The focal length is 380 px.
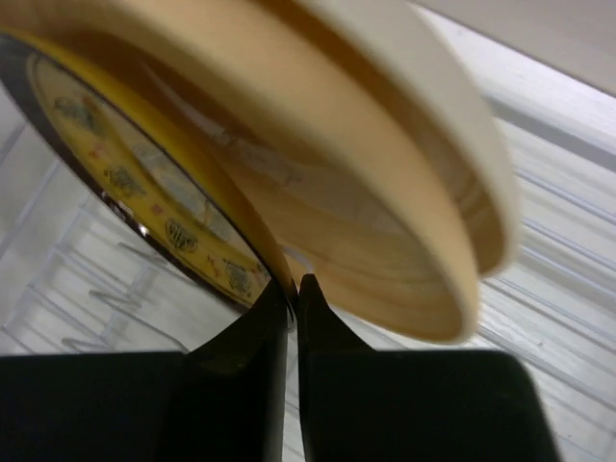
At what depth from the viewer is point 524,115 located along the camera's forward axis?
0.243m

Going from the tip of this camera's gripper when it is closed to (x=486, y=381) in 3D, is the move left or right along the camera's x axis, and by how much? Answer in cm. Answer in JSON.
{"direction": "right", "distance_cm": 2.0}

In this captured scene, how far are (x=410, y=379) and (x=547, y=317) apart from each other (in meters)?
0.241

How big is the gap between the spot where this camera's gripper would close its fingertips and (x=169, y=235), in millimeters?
84

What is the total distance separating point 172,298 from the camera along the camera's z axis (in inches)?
9.86

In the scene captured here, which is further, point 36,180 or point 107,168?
point 36,180

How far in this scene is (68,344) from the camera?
253 mm

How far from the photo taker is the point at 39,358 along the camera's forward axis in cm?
3.4

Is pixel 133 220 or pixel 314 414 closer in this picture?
pixel 314 414

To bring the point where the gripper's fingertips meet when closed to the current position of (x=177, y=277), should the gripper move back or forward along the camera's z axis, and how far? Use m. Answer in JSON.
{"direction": "forward", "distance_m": 0.102}

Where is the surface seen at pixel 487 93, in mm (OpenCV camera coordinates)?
(116, -92, 247)

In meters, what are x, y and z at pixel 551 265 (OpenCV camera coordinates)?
(0.148, 0.019, 0.231)

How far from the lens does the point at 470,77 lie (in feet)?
0.819

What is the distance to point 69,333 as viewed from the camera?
0.833 feet

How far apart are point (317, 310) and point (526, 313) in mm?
183

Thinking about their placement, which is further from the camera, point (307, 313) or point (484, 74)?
point (484, 74)

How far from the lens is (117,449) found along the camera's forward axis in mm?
29

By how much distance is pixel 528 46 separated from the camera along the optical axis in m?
0.244

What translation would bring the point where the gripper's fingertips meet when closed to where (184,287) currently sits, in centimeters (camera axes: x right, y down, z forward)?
(-7.8, 1.6, 10.1)

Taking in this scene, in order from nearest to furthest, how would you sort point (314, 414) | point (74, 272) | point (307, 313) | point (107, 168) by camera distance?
point (314, 414) → point (307, 313) → point (107, 168) → point (74, 272)

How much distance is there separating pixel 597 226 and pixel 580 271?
0.030 meters

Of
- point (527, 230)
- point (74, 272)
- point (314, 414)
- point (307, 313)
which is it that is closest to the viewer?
point (314, 414)

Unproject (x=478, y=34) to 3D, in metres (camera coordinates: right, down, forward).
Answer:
(0.113, -0.134, 0.253)

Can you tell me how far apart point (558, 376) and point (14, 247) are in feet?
1.201

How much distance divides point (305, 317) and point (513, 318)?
184 mm

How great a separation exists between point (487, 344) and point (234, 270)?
0.158m

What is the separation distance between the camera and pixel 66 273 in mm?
259
